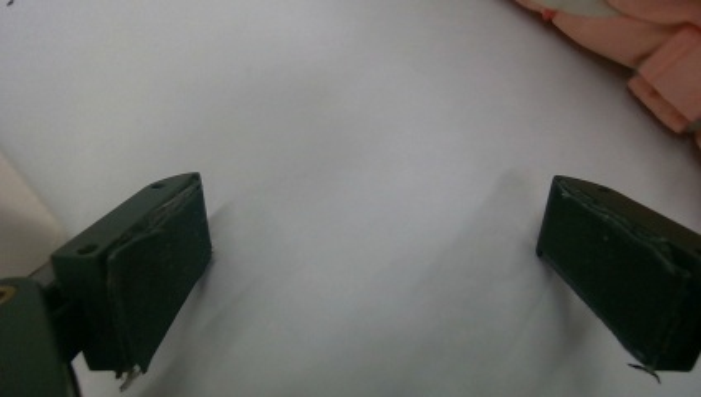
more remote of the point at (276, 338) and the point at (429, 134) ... the point at (429, 134)
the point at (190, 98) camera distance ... 4.7 inches
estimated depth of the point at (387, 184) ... 4.3 inches
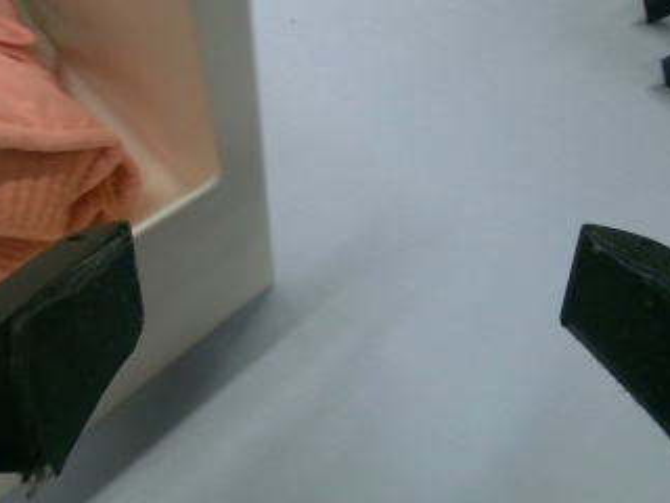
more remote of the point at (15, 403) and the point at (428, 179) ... the point at (428, 179)
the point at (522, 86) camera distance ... 11.7 inches
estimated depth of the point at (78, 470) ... 6.5 inches
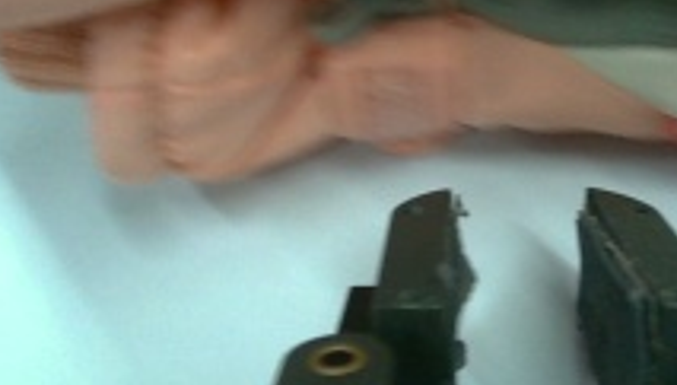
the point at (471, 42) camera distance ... 4.6 inches
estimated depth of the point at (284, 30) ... 4.7 inches
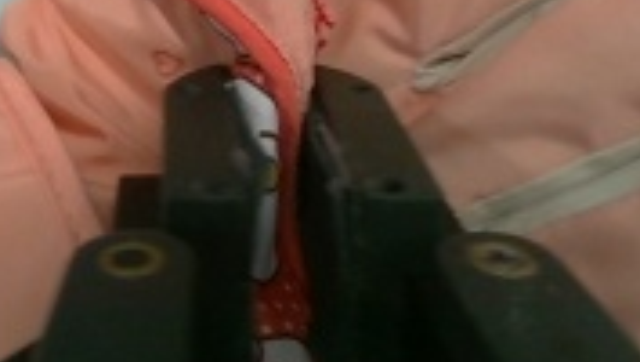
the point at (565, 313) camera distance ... 2.6 inches
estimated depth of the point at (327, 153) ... 3.4 inches
